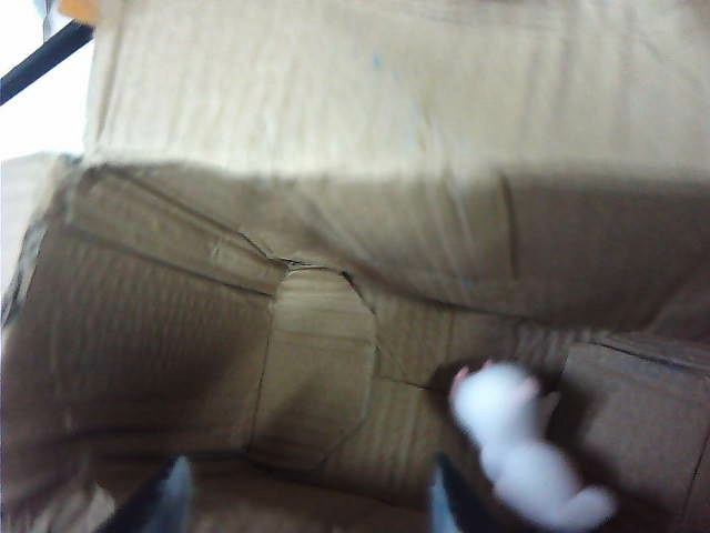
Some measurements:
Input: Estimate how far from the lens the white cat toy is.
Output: 0.195 metres
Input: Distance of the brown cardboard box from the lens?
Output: 0.182 metres
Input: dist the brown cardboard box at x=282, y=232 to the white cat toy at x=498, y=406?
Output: 0.106 metres
